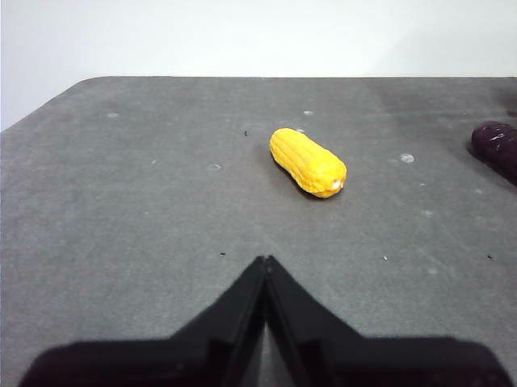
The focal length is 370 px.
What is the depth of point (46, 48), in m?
0.712
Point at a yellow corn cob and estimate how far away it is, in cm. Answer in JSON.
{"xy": [307, 163], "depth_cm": 36.7}
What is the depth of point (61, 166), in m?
0.435
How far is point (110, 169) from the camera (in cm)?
42.7
